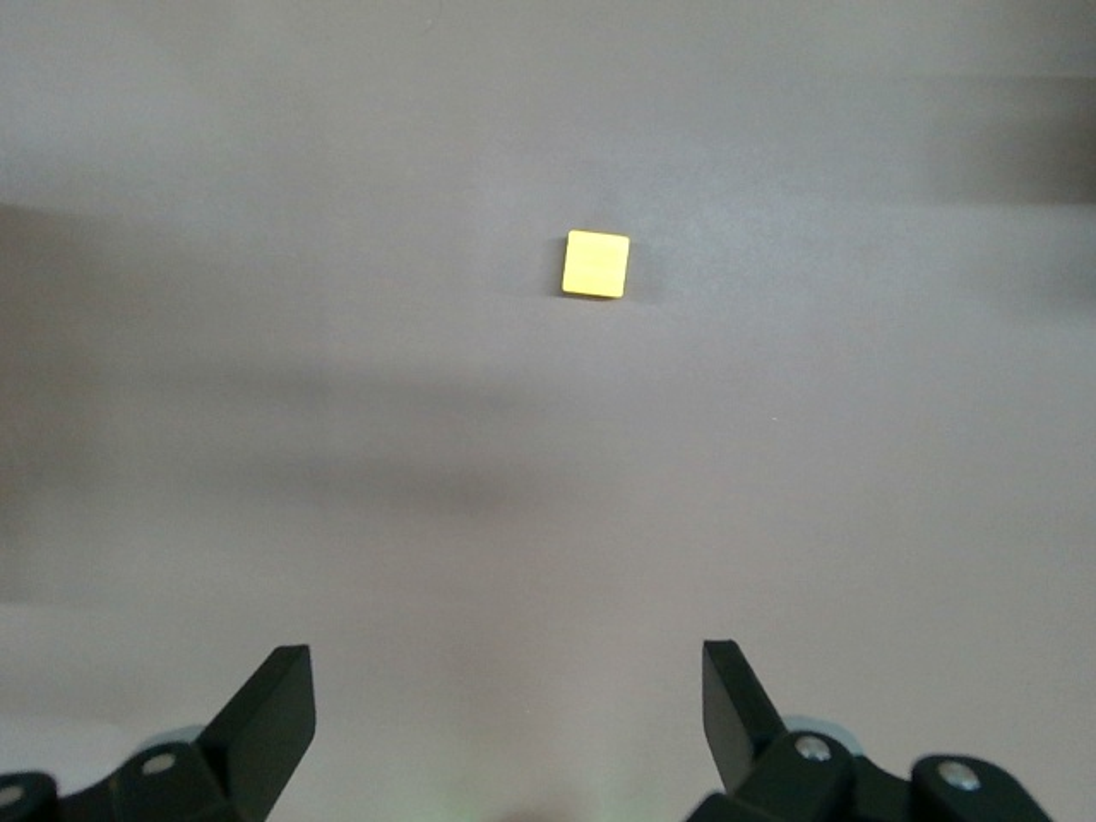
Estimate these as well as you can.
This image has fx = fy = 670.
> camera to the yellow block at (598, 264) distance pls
Looks like 541 millimetres.
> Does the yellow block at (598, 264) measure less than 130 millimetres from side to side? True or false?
true
